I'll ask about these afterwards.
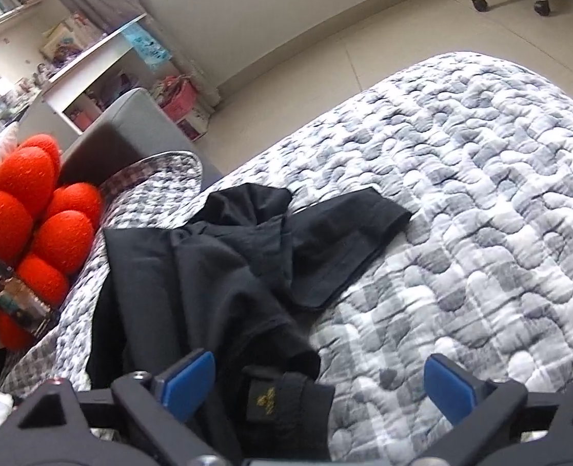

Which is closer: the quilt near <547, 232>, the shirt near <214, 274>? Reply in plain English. Looks like the quilt.
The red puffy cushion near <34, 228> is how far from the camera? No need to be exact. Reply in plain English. Its depth is about 0.63 m.
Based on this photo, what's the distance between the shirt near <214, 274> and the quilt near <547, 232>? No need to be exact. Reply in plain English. The distance is about 0.19 m.
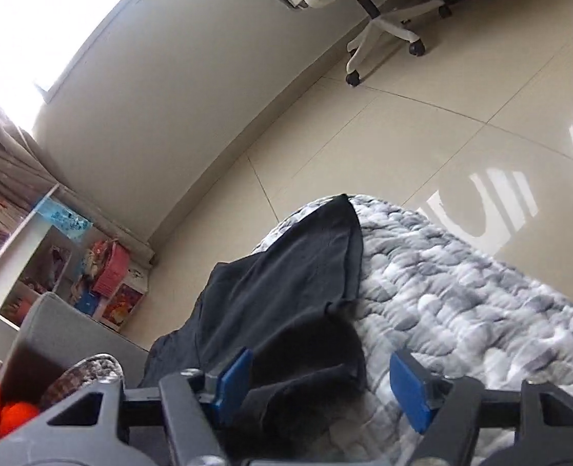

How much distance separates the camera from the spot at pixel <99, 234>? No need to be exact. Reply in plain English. 1.87 m or so.
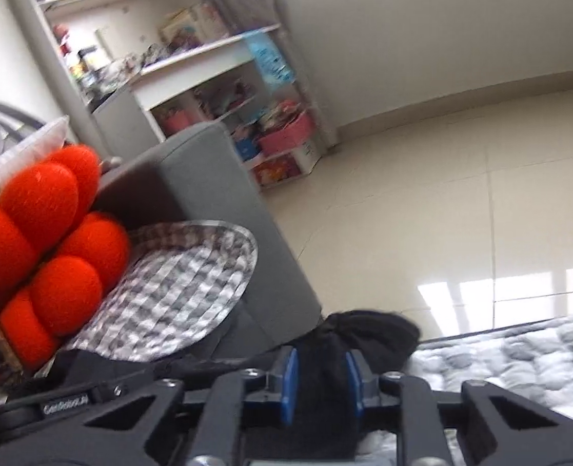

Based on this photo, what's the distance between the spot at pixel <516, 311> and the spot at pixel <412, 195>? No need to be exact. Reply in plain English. Straight line: 0.62 m.
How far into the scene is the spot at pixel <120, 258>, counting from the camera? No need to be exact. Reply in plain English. It's about 0.56 m away.
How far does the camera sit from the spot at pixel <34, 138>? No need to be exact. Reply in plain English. It's about 0.58 m away.
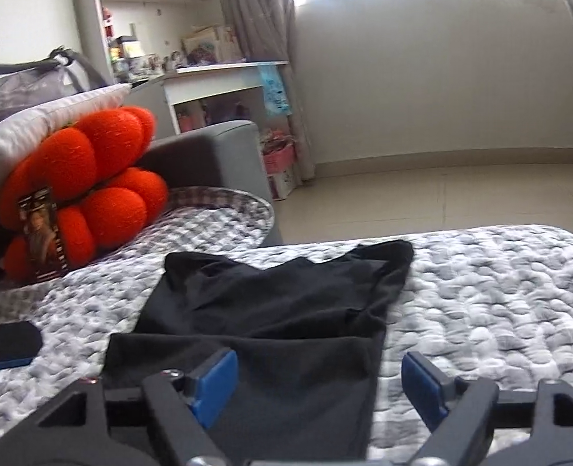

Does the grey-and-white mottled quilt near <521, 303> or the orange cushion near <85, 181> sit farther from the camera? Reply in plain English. I'd go with the orange cushion.
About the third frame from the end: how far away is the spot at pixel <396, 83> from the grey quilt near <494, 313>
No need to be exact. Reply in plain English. Estimated: 1.30 m.
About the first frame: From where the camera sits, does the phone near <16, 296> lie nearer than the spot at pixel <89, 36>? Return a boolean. true
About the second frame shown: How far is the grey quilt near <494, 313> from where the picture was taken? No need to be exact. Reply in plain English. That's 0.16 m.
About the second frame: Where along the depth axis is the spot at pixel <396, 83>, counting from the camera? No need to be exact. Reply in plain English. Looks like 1.28 m.
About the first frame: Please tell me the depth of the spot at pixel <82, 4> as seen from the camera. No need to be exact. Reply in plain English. Roughly 1.60 m from the viewpoint.
